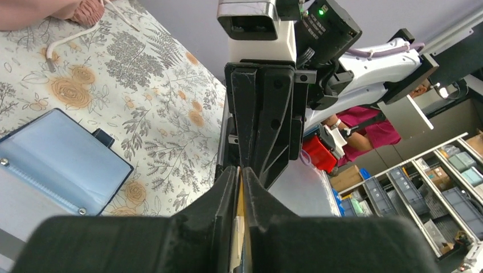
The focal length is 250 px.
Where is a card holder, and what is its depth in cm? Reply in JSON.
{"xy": [61, 158], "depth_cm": 22.4}
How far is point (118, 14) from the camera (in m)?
0.464
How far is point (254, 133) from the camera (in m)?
0.210
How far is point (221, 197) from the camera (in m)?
0.093
